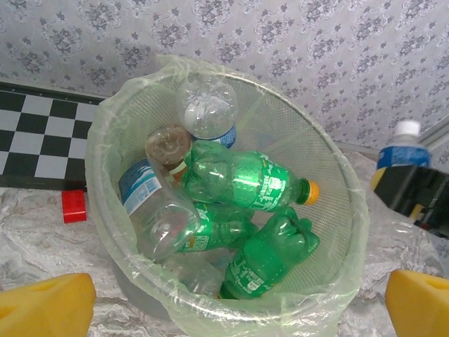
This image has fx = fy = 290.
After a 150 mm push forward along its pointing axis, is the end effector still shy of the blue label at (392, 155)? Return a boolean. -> true
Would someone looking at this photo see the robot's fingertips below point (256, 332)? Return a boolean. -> false
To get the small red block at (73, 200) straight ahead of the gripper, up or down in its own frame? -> down
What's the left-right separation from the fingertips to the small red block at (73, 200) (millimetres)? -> 262 to the left
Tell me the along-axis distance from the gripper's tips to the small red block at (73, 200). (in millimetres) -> 329
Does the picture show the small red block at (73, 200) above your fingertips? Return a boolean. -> true
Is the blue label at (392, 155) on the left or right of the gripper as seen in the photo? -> right
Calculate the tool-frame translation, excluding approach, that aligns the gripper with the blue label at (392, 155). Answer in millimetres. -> 206 to the right and 68 down
